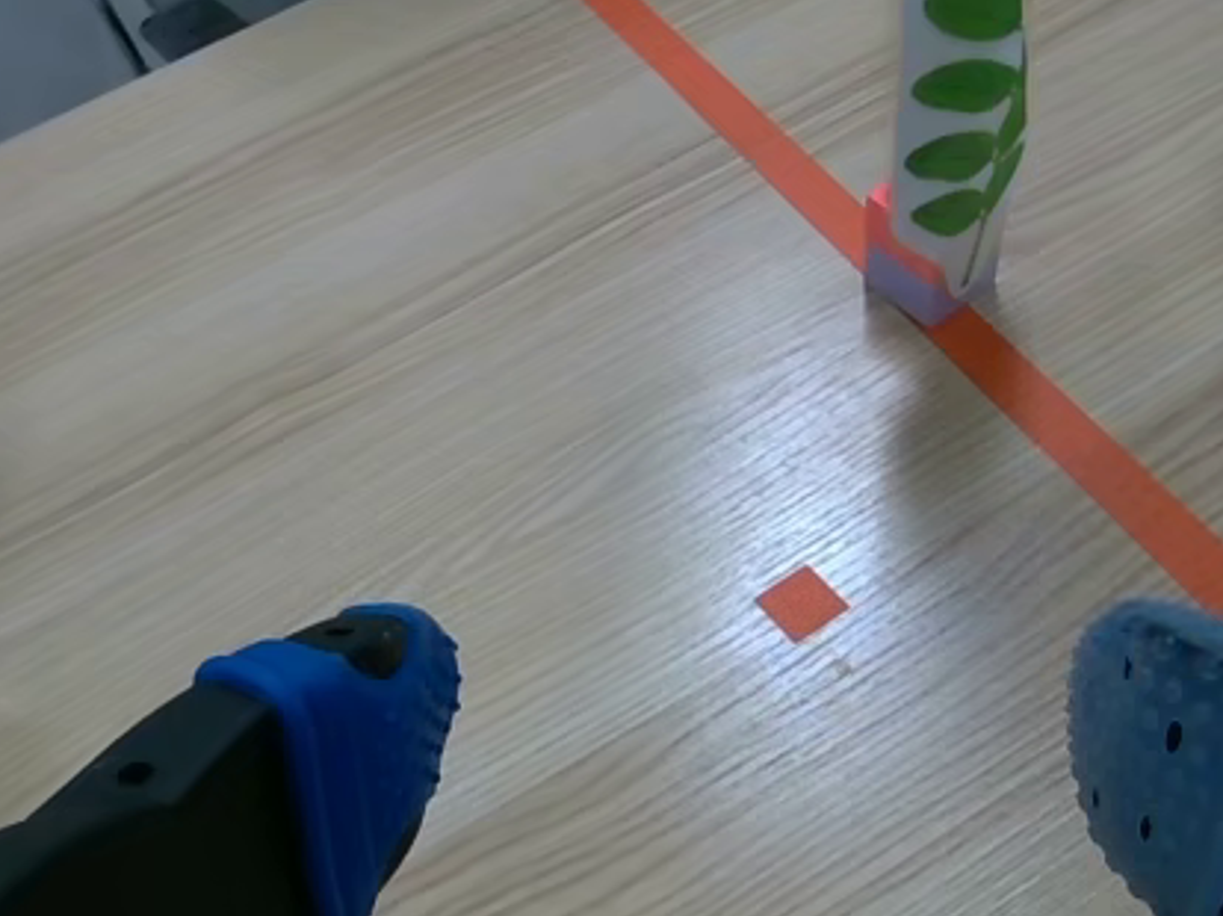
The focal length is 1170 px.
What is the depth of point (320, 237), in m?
0.446
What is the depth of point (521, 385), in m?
0.398
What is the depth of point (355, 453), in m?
0.391
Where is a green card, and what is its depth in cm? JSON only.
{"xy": [958, 54], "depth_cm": 30.5}
